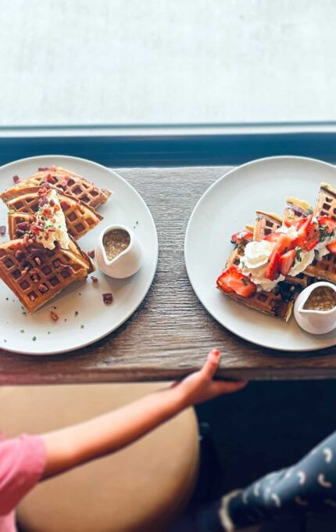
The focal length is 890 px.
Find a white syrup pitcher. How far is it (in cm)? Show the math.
Location: (122, 257)
Edge pixels: (111, 225), (125, 277)
Size in the image = √((125 − 111)² + (277 − 225)²) = 54 px
Actual size ≈ 6.8 cm
Distance from the camera = focal length × actual size ÷ size in the image = 890 × 6.8 ÷ 54 = 112.1 cm
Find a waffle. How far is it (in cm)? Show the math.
Location: (69, 206)
Edge pixels: (6, 200), (100, 221)
Size in the image = √((100 − 6)² + (221 − 200)²) = 96 px
Actual size ≈ 12.6 cm
Distance from the camera = focal length × actual size ÷ size in the image = 890 × 12.6 ÷ 96 = 116.8 cm
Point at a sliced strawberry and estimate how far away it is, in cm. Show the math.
Location: (236, 282)
Edge pixels: (219, 275), (255, 291)
Size in the image = √((255 − 219)² + (291 − 275)²) = 39 px
Actual size ≈ 4.9 cm
Distance from the camera = focal length × actual size ÷ size in the image = 890 × 4.9 ÷ 39 = 111.8 cm
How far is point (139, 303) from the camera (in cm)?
114.8
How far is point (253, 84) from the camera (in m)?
1.50
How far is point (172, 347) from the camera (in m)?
1.14
